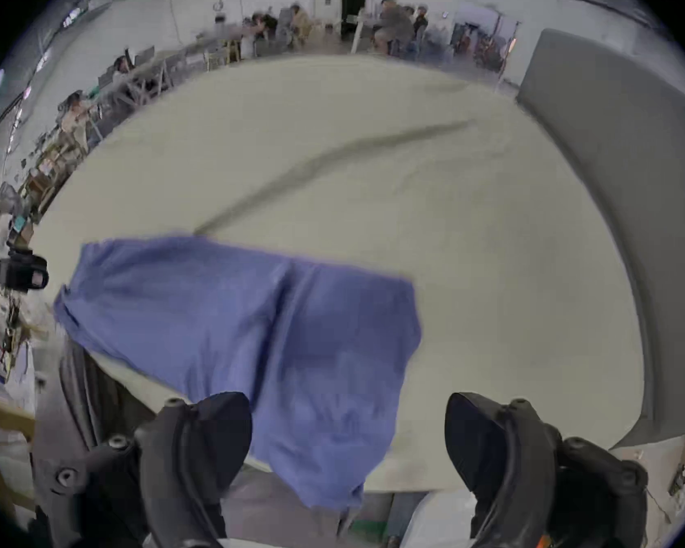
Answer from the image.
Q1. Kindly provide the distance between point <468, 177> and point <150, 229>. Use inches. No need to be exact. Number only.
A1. 21

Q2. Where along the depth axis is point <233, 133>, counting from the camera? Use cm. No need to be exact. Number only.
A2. 40

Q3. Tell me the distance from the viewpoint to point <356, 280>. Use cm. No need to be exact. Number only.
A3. 25

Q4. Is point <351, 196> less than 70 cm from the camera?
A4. yep

